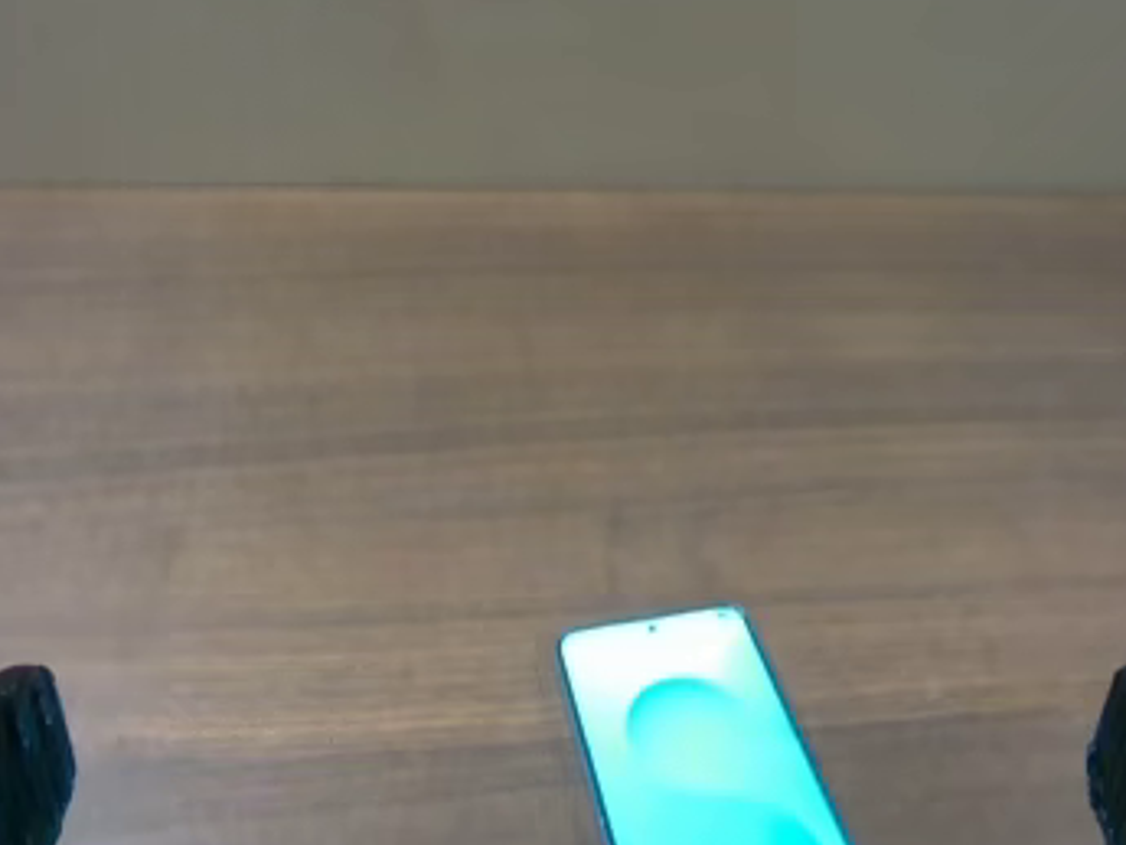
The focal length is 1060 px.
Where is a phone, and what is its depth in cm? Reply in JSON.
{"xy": [722, 830], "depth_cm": 31.0}
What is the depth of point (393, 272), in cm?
56.2
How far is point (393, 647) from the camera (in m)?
0.365
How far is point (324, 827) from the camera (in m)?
0.311
